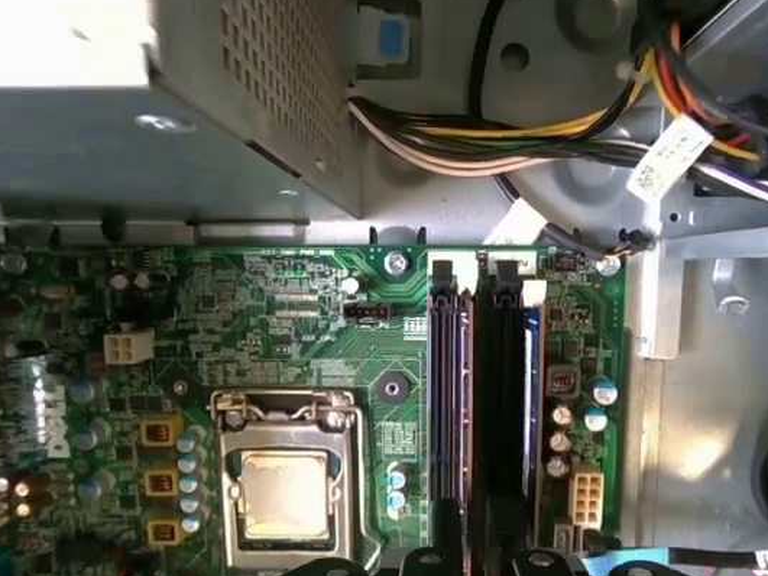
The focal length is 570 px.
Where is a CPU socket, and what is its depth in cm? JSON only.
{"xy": [289, 443], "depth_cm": 19.9}
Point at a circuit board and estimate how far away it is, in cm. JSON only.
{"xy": [210, 411], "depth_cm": 20.1}
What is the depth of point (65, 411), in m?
0.203
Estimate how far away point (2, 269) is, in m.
0.195
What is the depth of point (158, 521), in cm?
20.0
